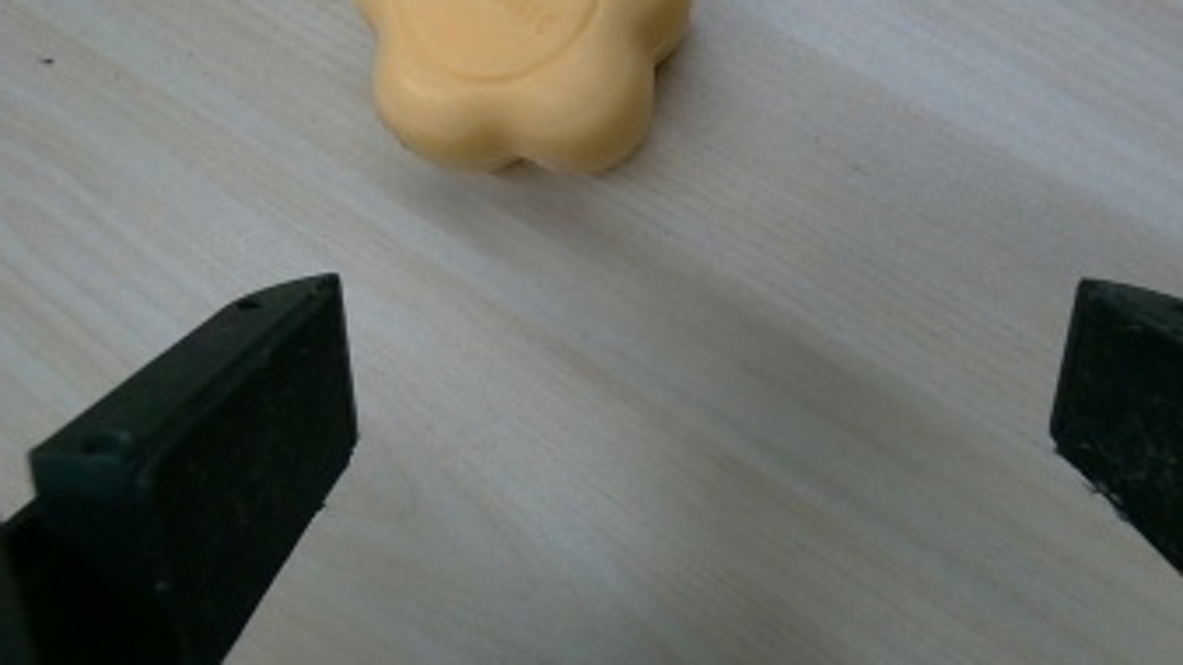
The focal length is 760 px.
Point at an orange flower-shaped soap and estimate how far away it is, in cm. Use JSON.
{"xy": [523, 8], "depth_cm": 13.2}
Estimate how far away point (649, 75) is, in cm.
13.8
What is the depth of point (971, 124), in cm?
15.5
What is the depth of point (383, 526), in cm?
16.4
